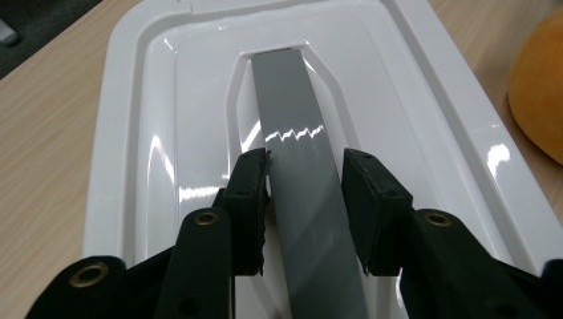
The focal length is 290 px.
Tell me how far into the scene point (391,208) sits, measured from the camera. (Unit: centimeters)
Roughly 8 centimeters.
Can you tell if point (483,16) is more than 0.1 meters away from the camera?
Yes.
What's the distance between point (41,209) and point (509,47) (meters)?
Roughly 0.49 meters.
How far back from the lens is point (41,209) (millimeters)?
Roughly 255 millimeters.
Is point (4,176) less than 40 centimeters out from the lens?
Yes.
